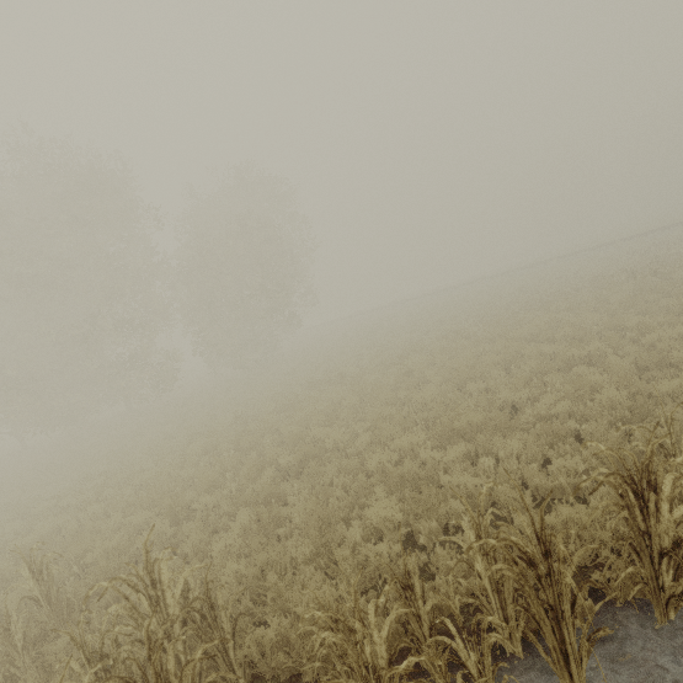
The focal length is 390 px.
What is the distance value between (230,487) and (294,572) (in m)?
4.06

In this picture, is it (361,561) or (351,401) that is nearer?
(361,561)

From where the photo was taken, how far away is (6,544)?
1058cm

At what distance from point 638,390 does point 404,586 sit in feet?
21.6

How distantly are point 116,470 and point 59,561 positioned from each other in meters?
6.22

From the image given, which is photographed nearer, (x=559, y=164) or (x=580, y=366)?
(x=580, y=366)

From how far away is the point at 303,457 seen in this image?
9.53m

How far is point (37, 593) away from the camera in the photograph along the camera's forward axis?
20.1ft

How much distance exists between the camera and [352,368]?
1774 cm

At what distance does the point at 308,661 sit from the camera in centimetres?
427

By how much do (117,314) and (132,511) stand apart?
1740 centimetres

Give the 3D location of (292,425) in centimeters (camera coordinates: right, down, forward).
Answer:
(-156, 264, 1248)

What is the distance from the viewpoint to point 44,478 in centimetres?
1667

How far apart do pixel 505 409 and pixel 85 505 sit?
1131cm

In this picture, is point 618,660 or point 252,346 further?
point 252,346

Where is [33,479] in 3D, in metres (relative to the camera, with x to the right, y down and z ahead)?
(-13.93, 6.24, 17.80)

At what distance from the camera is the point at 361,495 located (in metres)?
7.33

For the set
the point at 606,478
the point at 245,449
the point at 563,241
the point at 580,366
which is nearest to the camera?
the point at 606,478

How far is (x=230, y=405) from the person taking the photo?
63.6ft

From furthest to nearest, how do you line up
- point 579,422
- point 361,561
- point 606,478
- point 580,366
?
point 580,366
point 579,422
point 361,561
point 606,478

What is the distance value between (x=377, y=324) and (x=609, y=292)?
19.1m

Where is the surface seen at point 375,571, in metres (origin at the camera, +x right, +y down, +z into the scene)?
(0.46, 3.12, 5.43)
